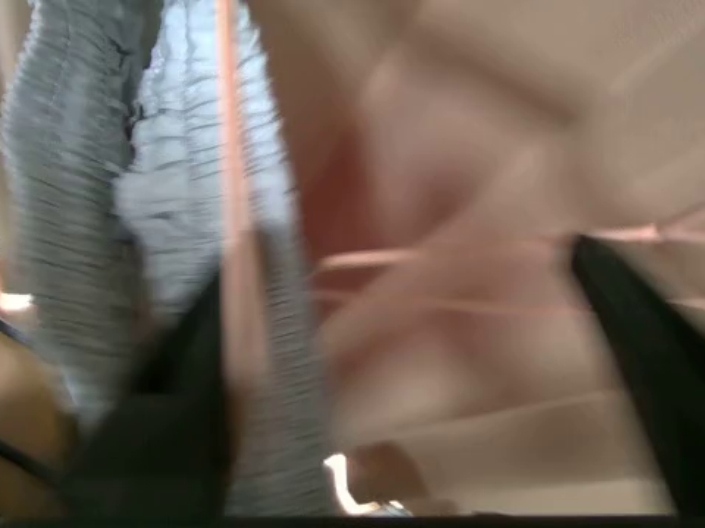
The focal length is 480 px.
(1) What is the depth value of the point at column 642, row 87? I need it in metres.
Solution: Looks like 0.283 metres.
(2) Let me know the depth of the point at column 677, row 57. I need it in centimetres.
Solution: The depth is 26.2 centimetres.
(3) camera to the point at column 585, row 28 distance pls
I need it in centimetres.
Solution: Its depth is about 26.7 centimetres.
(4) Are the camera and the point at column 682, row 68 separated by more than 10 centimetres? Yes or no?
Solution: Yes
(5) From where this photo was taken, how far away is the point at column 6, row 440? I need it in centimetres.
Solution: It's roughly 89.4 centimetres from the lens.
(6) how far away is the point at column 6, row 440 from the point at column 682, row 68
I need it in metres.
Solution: Just about 1.116 metres.
